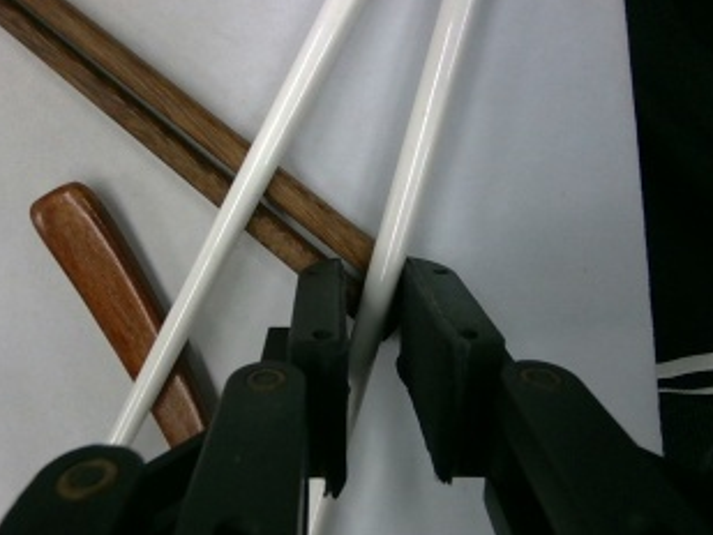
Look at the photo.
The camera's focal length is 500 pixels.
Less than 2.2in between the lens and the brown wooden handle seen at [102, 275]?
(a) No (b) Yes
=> (a)
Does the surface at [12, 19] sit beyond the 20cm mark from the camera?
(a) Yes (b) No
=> (b)
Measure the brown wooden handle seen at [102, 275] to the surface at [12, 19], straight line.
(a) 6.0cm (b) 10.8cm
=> (a)
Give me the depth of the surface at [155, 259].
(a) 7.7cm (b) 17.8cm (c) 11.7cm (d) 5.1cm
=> (c)
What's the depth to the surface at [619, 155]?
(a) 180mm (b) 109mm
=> (b)
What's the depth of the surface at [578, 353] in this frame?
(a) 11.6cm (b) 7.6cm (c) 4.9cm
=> (a)
